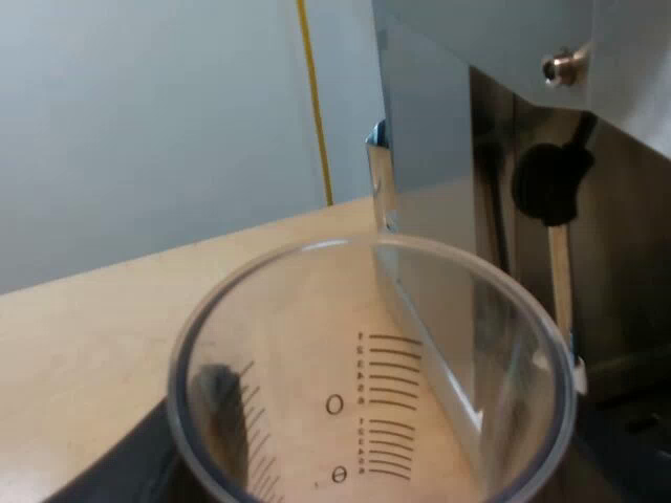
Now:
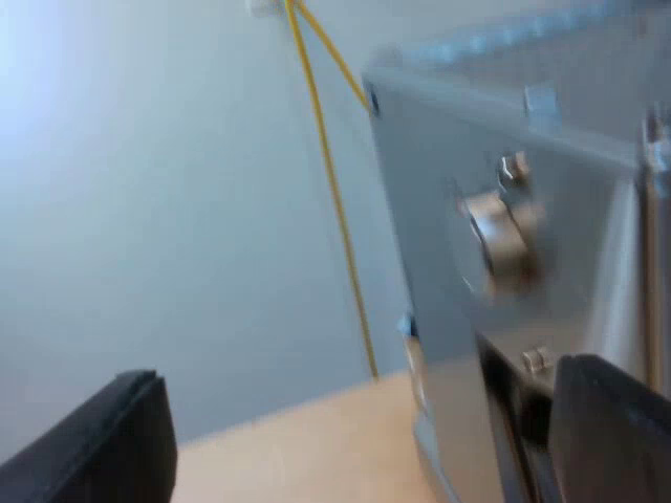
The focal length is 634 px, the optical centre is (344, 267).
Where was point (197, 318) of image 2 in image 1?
[139, 144]
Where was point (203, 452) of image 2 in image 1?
[137, 271]
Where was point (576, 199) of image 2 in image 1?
out of view
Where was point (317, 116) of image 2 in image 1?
out of view
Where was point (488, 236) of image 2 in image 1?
out of view
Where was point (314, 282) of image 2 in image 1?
[270, 112]
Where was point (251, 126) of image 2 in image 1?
out of view
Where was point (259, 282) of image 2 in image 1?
[209, 108]
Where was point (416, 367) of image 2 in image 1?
[380, 181]
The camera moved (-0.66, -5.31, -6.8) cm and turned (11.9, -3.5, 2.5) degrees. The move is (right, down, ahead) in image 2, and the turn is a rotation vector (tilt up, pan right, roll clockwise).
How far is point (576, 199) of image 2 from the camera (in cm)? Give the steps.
In image 1: out of view, so can't triangulate
Estimated depth ≈ 18.6 cm
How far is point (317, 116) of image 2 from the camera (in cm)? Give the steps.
In image 1: out of view, so can't triangulate
Estimated depth ≈ 98.5 cm
